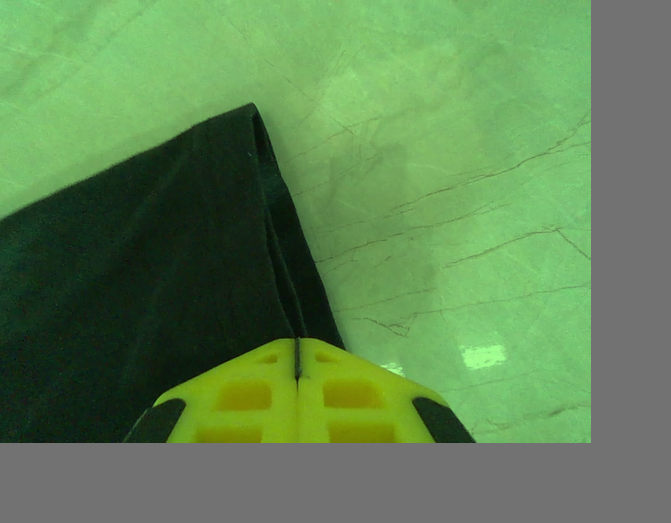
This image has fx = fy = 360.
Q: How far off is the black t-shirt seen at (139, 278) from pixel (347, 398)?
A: approx 11.1 centimeters
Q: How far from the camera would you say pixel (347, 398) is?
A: That's 7.1 centimeters.
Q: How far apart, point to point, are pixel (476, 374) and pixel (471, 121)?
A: Around 9.3 centimeters.
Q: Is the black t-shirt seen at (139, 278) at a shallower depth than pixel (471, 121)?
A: no
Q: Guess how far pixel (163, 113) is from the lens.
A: 14.5 centimeters, roughly.
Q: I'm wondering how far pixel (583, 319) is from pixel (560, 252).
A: Best guess: 2.5 centimeters.
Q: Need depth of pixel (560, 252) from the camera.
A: It's roughly 12.4 centimeters from the lens.
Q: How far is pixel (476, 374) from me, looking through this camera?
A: About 13.5 centimeters.
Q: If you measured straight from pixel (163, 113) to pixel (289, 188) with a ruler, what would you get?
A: My estimate is 5.9 centimeters.
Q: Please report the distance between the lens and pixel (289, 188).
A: Looks like 13.9 centimeters.
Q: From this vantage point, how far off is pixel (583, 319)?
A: 12.6 centimeters.
